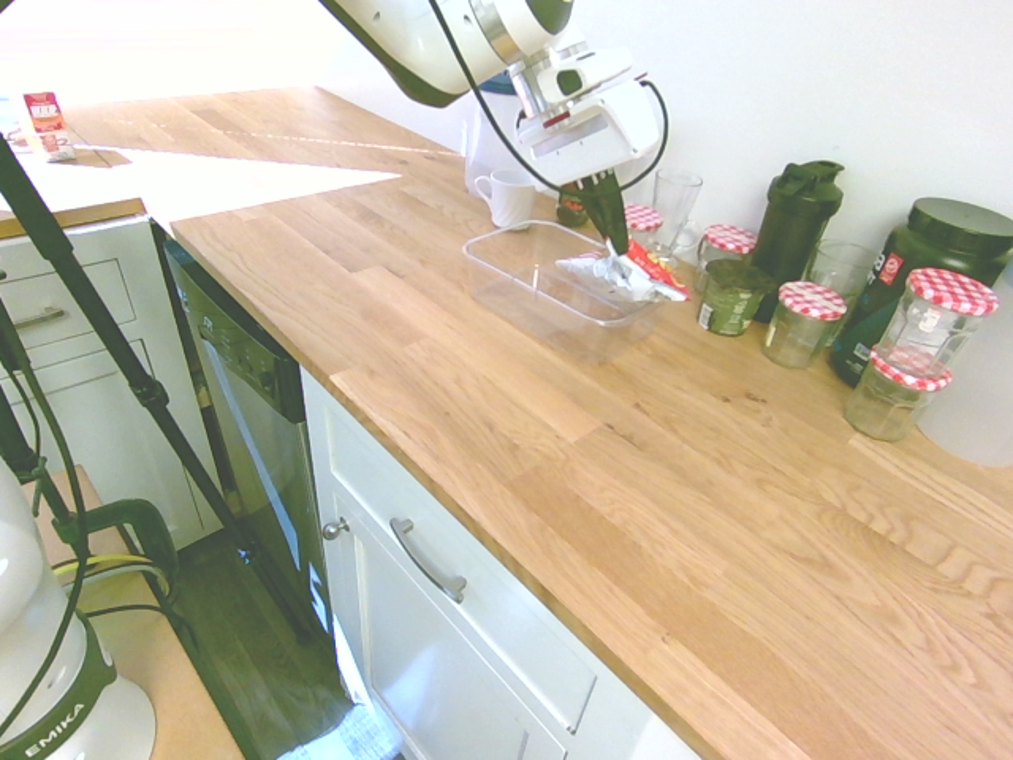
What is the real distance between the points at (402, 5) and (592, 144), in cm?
22.3
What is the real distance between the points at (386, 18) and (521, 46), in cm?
12.1
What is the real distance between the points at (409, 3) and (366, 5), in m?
0.09
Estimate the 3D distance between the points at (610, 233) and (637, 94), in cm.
15.5
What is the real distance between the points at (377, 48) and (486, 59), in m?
0.10
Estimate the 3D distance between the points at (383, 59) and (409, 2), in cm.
5.8
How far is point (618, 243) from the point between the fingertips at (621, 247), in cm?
1.6
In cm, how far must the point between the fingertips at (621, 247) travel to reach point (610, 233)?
2.5
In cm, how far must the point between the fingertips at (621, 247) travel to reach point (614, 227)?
3.1
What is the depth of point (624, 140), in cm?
60.2
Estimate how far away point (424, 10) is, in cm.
54.5
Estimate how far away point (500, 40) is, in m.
0.54
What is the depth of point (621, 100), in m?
0.58
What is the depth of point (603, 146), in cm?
62.9
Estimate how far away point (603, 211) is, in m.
0.69
